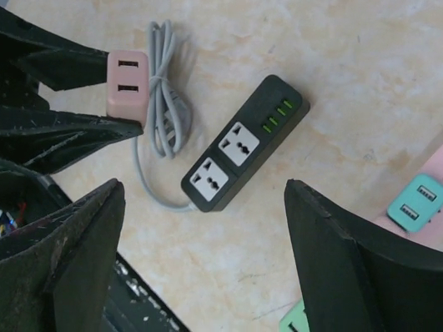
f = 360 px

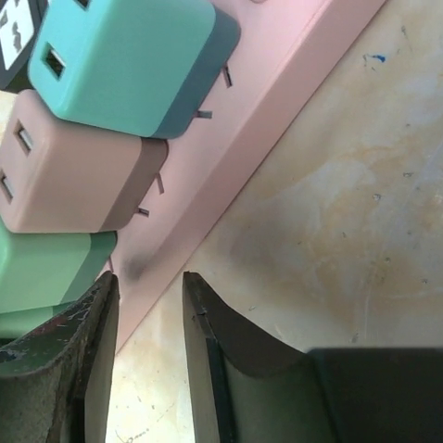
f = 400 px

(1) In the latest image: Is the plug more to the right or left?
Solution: left
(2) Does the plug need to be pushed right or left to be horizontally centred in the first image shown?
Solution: right
